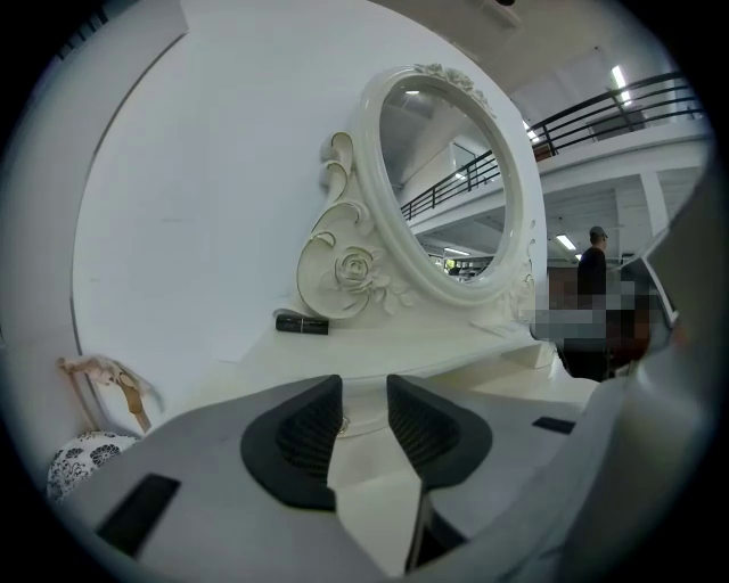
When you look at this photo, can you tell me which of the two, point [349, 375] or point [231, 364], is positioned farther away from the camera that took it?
Point [231, 364].

